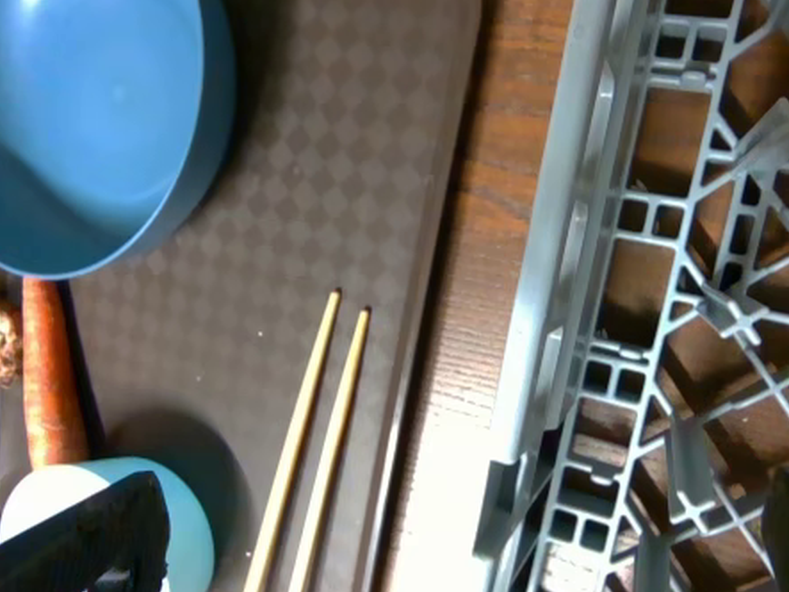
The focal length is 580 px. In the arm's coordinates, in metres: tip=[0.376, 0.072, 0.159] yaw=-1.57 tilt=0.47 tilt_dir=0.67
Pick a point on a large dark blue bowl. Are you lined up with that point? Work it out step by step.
Large dark blue bowl: pixel (70, 81)
Where the gripper would land: (570, 384)
Offset right in the picture ≈ -0.291 m
Offset up in the picture ≈ 0.147 m
Picture right, in the arm's axes = (cos(yaw), sin(yaw)) = (cos(-1.57), sin(-1.57)) = (0.001, -1.000)
Picture up, in the arm's axes = (-sin(yaw), cos(yaw)) = (1.000, 0.001)
Move = offset right × picture right + offset up × picture up = -0.291 × (0.001, -1.000) + 0.147 × (1.000, 0.001) = (0.147, 0.291) m
Target = tip + move = (0.376, 0.072) + (0.147, 0.291) = (0.523, 0.363) m
Length of the move = √(0.147² + 0.291²) = 0.326 m
Lined up (within 0.02 m)? 0.326 ≥ 0.02, so no
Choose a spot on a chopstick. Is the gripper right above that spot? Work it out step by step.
Chopstick: pixel (307, 396)
Where the gripper would land: (570, 384)
Offset right in the picture ≈ -0.141 m
Offset up in the picture ≈ -0.025 m
Picture right, in the arm's axes = (cos(yaw), sin(yaw)) = (cos(-1.57), sin(-1.57)) = (0.001, -1.000)
Picture up, in the arm's axes = (-sin(yaw), cos(yaw)) = (1.000, 0.001)
Move = offset right × picture right + offset up × picture up = -0.141 × (0.001, -1.000) + (-0.025) × (1.000, 0.001) = (-0.025, 0.141) m
Target = tip + move = (0.376, 0.072) + (-0.025, 0.141) = (0.351, 0.213) m
Length of the move = √((-0.025)² + 0.141²) = 0.143 m
Lined up (within 0.02 m)? 0.143 ≥ 0.02, so no
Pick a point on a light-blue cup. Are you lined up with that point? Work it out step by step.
Light-blue cup: pixel (54, 487)
Where the gripper would land: (570, 384)
Offset right in the picture ≈ -0.256 m
Offset up in the picture ≈ -0.070 m
Picture right, in the arm's axes = (cos(yaw), sin(yaw)) = (cos(-1.57), sin(-1.57)) = (0.001, -1.000)
Picture up, in the arm's axes = (-sin(yaw), cos(yaw)) = (1.000, 0.001)
Move = offset right × picture right + offset up × picture up = -0.256 × (0.001, -1.000) + (-0.070) × (1.000, 0.001) = (-0.070, 0.256) m
Target = tip + move = (0.376, 0.072) + (-0.070, 0.256) = (0.306, 0.328) m
Length of the move = √((-0.070)² + 0.256²) = 0.265 m
Lined up (within 0.02 m)? 0.265 ≥ 0.02, so no
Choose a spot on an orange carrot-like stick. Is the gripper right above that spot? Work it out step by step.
Orange carrot-like stick: pixel (54, 419)
Where the gripper would land: (570, 384)
Offset right in the picture ≈ -0.305 m
Offset up in the picture ≈ -0.048 m
Picture right, in the arm's axes = (cos(yaw), sin(yaw)) = (cos(-1.57), sin(-1.57)) = (0.001, -1.000)
Picture up, in the arm's axes = (-sin(yaw), cos(yaw)) = (1.000, 0.001)
Move = offset right × picture right + offset up × picture up = -0.305 × (0.001, -1.000) + (-0.048) × (1.000, 0.001) = (-0.048, 0.305) m
Target = tip + move = (0.376, 0.072) + (-0.048, 0.305) = (0.328, 0.377) m
Length of the move = √((-0.048)² + 0.305²) = 0.309 m
Lined up (within 0.02 m)? 0.309 ≥ 0.02, so no
